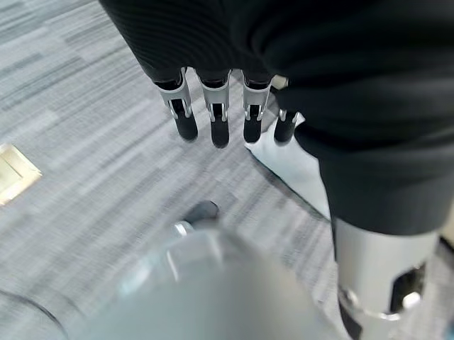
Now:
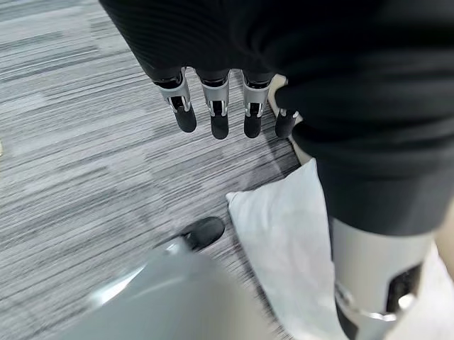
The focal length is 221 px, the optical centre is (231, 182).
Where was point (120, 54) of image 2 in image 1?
[104, 58]
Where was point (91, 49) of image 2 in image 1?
[76, 60]
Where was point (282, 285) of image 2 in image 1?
hidden
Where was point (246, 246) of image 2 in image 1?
[282, 165]
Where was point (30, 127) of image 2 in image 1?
[53, 141]
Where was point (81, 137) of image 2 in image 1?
[105, 135]
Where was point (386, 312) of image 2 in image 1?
on the gripper
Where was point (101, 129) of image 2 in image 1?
[120, 124]
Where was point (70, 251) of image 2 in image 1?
[145, 228]
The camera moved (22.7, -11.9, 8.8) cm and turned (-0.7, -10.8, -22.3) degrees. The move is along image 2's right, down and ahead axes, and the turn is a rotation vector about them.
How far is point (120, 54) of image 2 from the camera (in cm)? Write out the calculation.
Match in image 1: (104, 58)
Lens distortion: small
Corrected for the turn = (104, 58) rotated by (0.7, 10.8, 22.3) degrees = (205, 33)
Shift in x = 205 - 120 = 85 px
Pixels from centre = 205 - 231 = -26 px
Depth = (focal length * move right - pixels from centre * move ahead) / shift = (221 * 22.7 - (-26) * 8.8) / 85 = (5016.7 - (-228.8)) / 85 = 5245.5 / 85 = 61.7 cm
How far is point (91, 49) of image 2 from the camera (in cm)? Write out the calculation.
Match in image 1: (76, 60)
Lens distortion: small
Corrected for the turn = (76, 60) rotated by (0.7, 10.8, 22.3) degrees = (181, 28)
Shift in x = 181 - 91 = 90 px
Pixels from centre = 181 - 231 = -50 px
Depth = (focal length * move right - pixels from centre * move ahead) / shift = (221 * 22.7 - (-50) * 8.8) / 90 = (5016.7 - (-440)) / 90 = 5456.7 / 90 = 60.6 cm
